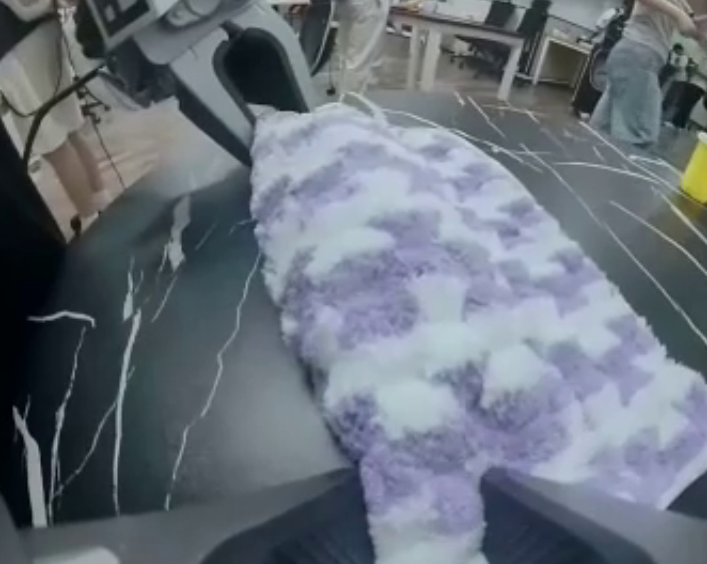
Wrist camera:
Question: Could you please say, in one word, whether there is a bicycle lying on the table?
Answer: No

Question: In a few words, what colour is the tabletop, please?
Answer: Black with white veins

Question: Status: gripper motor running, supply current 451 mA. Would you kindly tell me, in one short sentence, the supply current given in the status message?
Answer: The supply current is 451 mA.

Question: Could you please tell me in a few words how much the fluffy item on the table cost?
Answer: Sorry, the photo can't show that.

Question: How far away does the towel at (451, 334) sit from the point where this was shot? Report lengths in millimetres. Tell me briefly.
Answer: Around 111 millimetres.

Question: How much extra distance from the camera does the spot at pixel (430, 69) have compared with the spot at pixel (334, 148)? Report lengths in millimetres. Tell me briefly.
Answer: 1406 millimetres behind.

